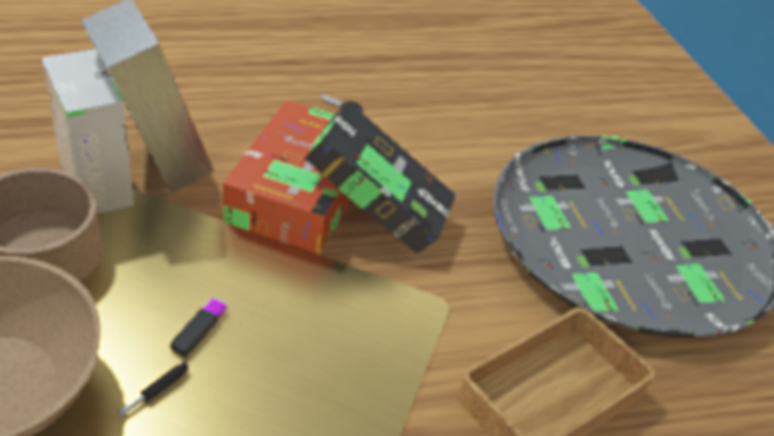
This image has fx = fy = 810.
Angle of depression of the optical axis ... 42 deg
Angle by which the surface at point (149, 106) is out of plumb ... 0 deg
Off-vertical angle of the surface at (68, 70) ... 90 deg
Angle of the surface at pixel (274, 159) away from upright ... 90 deg
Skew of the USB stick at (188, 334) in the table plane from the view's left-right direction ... 64 deg
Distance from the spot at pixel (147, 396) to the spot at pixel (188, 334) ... 5.3 centimeters
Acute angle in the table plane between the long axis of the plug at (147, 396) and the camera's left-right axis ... 51 deg
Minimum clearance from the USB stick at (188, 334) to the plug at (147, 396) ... 0.6 centimeters
